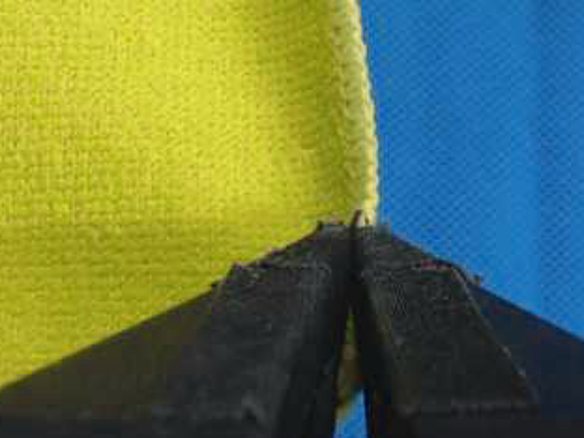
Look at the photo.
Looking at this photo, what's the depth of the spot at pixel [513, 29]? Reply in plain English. Looking through the camera, the spot at pixel [513, 29] is about 211 millimeters away.
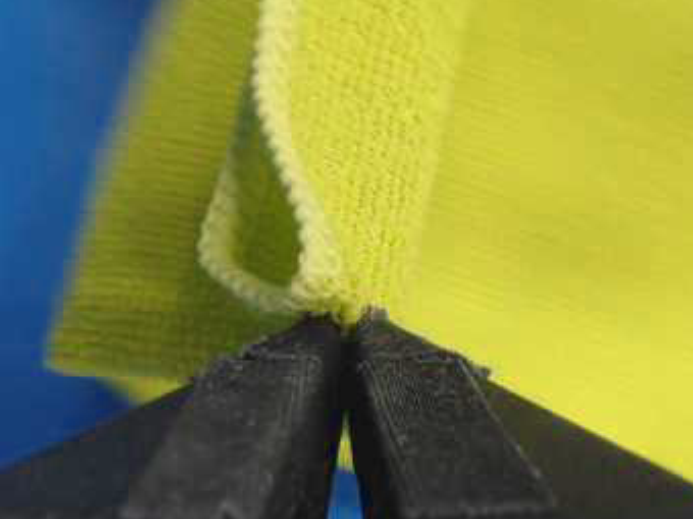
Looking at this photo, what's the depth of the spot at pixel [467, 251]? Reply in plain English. Looking through the camera, the spot at pixel [467, 251] is about 187 millimeters away.
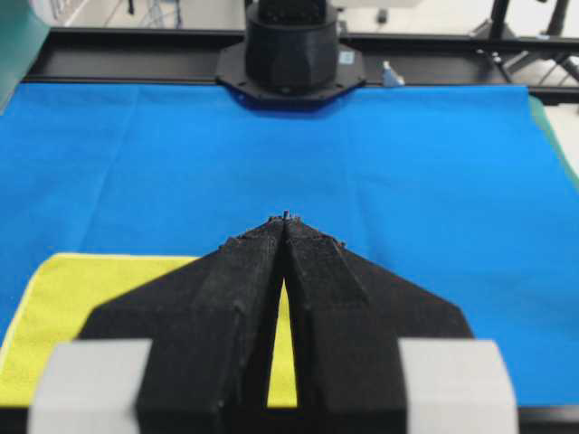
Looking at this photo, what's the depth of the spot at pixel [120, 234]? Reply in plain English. Looking through the camera, the spot at pixel [120, 234] is about 538 millimeters away.
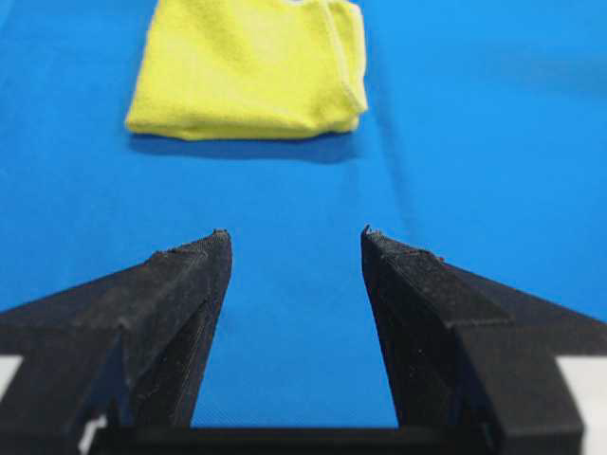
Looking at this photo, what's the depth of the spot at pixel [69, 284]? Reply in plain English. Looking through the camera, the spot at pixel [69, 284] is about 337 millimeters away.
